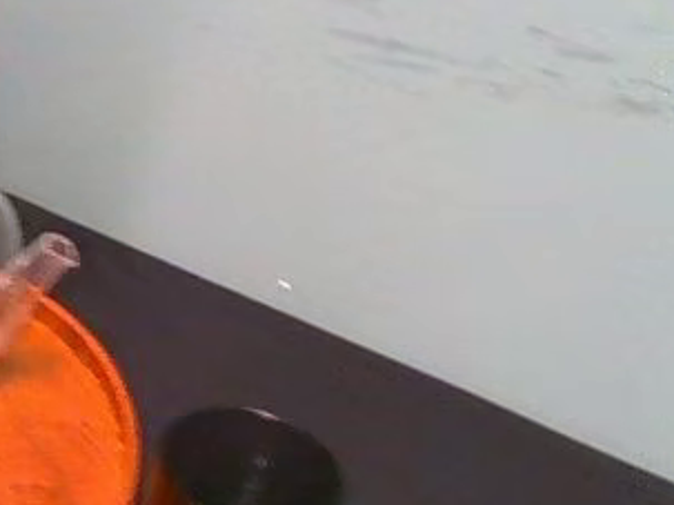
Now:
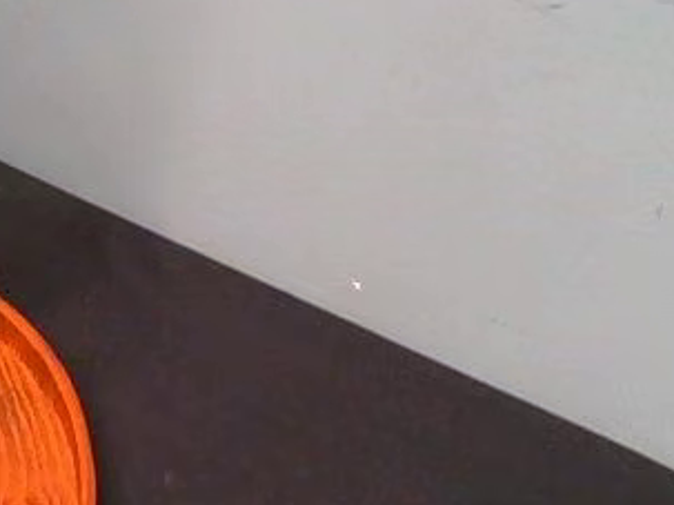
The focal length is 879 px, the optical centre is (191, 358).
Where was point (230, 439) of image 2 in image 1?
[208, 388]
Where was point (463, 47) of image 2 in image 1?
[363, 117]
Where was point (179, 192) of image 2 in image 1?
[147, 214]
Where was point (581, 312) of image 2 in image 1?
[444, 301]
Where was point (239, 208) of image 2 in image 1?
[196, 226]
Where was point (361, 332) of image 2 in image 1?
[289, 319]
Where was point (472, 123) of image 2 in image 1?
[370, 169]
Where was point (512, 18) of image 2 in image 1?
[396, 100]
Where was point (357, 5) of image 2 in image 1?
[289, 84]
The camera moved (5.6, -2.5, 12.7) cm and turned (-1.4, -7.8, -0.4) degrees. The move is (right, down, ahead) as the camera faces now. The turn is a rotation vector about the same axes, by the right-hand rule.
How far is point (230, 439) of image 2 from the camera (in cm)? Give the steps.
In image 1: (208, 388)
Lens distortion: small
Corrected for the turn = (208, 388) rotated by (1.4, 7.8, 0.4) degrees = (329, 367)
Shift in x = 329 - 230 = 99 px
Pixels from centre = 329 - 191 = 138 px
Depth = (focal length * move right - pixels from centre * move ahead) / shift = (879 * 5.6 - 138 * 12.7) / 99 = (4922.4 - 1752.6) / 99 = 3169.8 / 99 = 32.0 cm
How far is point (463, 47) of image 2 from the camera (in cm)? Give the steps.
In image 1: (363, 117)
Lens distortion: small
Corrected for the turn = (363, 117) rotated by (1.4, 7.8, 0.4) degrees = (495, 86)
Shift in y = 86 - 47 = 39 px
Pixels from centre = 86 - 358 = -272 px
Depth = (focal length * move down - pixels from centre * move ahead) / shift = (879 * (-2.5) - (-272) * 12.7) / 39 = (-2197.5 - (-3454.4)) / 39 = 1256.9 / 39 = 32.2 cm
